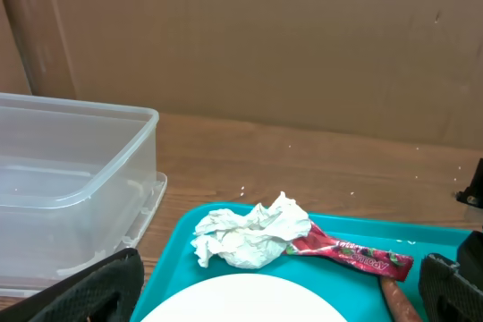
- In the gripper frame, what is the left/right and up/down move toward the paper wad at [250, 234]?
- To center the paper wad at [250, 234] on the tool axis, the gripper moves 0.030m to the left and 0.111m down.
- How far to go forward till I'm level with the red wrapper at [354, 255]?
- Roughly 0.149m ahead of the tips.
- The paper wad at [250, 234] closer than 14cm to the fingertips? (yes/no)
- No
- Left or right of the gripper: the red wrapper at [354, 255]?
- I'd say right.
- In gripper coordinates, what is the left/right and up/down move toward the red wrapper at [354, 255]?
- Move the gripper 0.072m to the right and 0.139m down.
